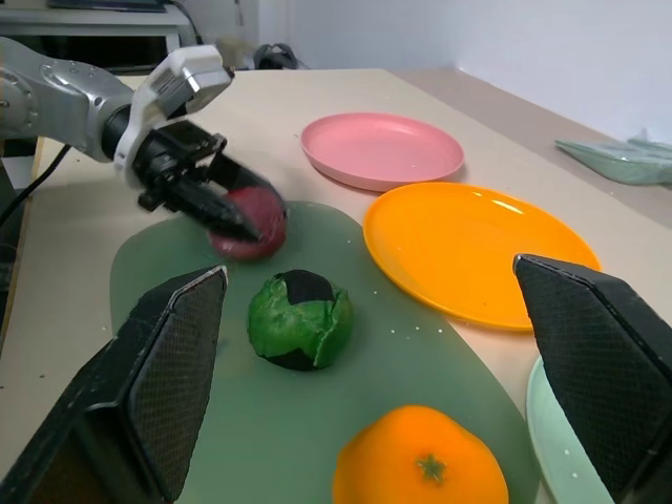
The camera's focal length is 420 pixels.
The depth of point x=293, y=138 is 53.7 cm.
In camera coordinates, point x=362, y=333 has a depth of 28.3 cm.
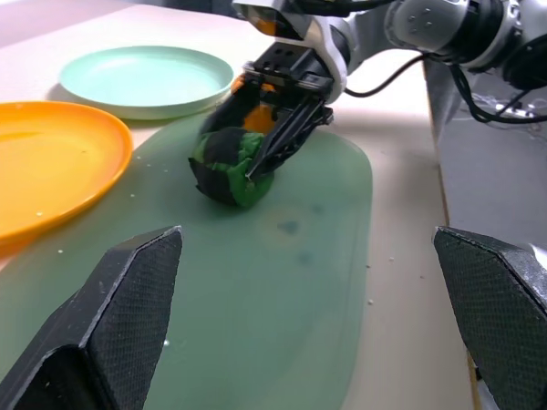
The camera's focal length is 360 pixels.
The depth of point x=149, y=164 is 30.7 cm.
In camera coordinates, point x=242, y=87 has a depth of 29.0 cm.
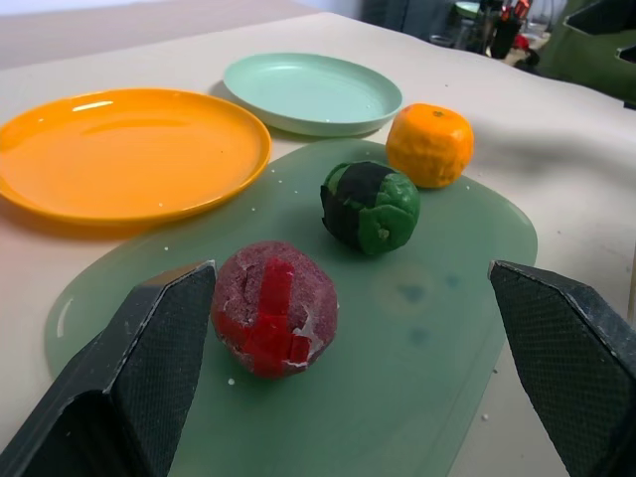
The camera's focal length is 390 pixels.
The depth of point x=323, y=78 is 48.2 cm.
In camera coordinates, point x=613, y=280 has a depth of 26.8 cm.
